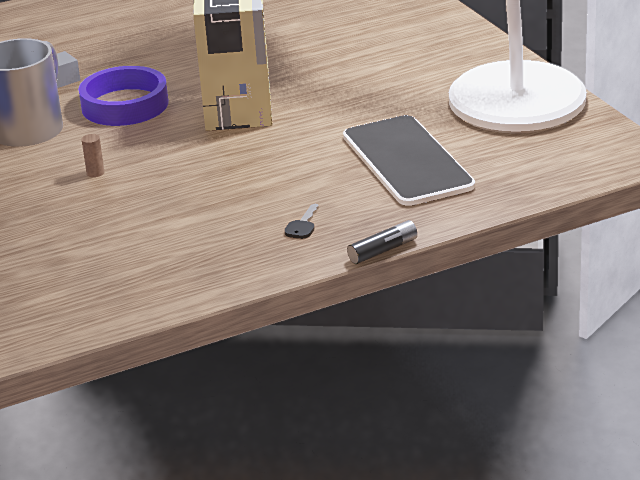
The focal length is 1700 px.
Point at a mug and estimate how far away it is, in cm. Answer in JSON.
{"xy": [28, 92], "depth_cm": 169.0}
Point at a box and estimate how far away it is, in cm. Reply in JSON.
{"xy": [232, 63], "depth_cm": 168.5}
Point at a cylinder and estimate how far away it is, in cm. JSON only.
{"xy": [93, 155], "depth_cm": 164.2}
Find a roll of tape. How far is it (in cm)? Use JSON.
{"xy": [123, 108], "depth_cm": 173.4}
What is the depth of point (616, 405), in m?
2.578
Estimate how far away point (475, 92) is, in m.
1.722
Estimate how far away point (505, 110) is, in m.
1.685
